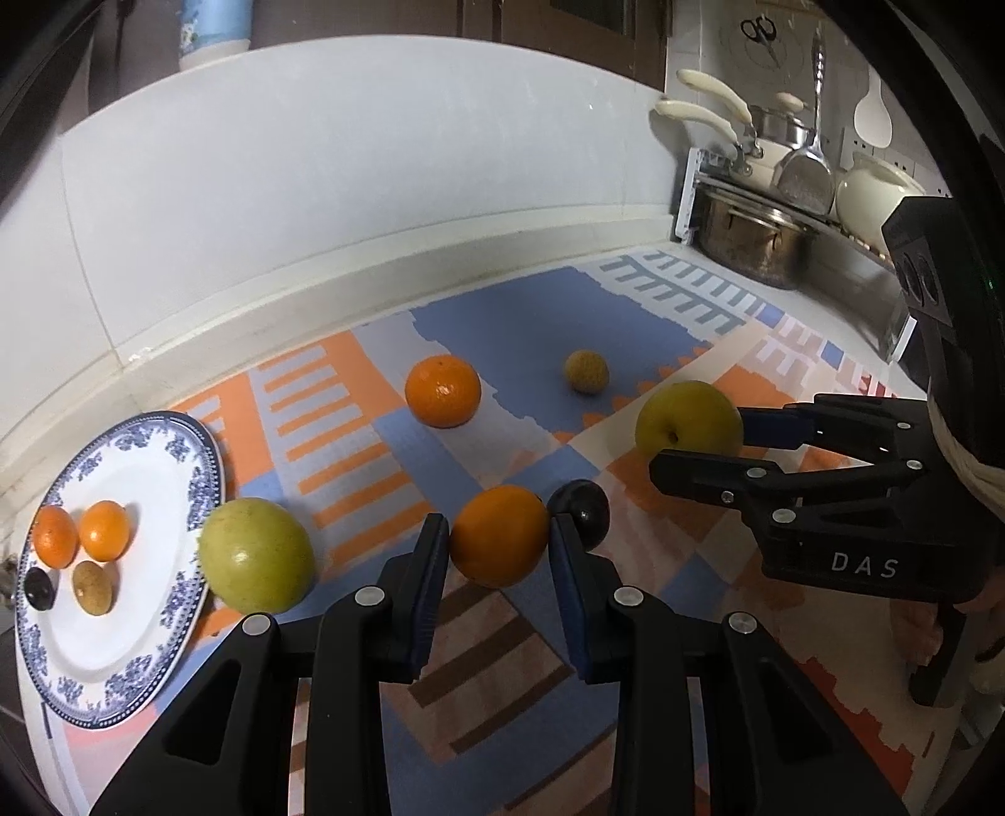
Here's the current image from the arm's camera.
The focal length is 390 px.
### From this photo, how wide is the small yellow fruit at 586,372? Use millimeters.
Around 28 millimeters

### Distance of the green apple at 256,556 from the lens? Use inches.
Around 4.4 inches

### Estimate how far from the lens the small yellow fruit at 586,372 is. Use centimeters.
Around 22.1 centimeters

